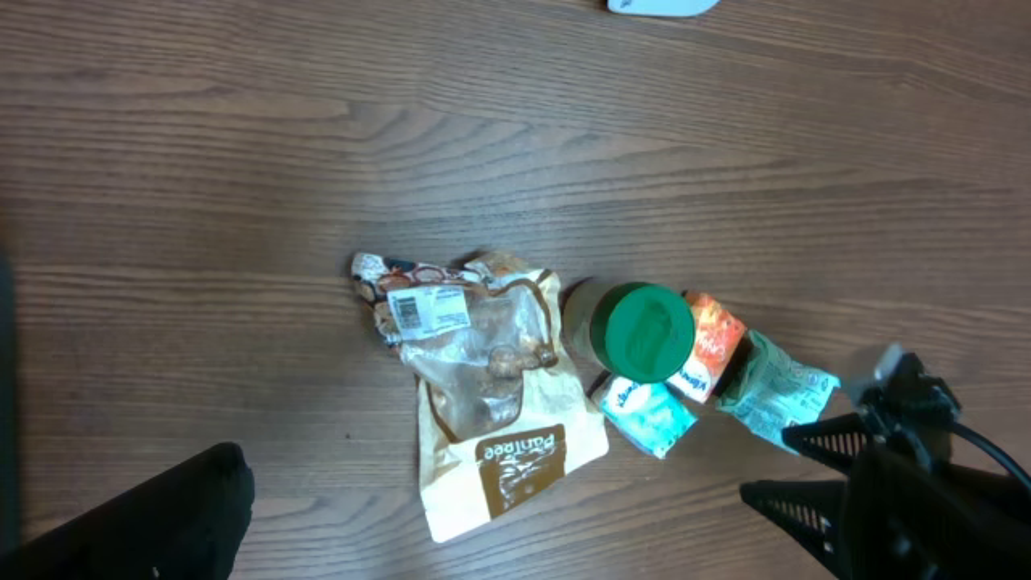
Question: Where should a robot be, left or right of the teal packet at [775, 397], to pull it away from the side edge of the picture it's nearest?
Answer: Left

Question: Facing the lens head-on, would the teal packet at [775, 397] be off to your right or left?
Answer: Left

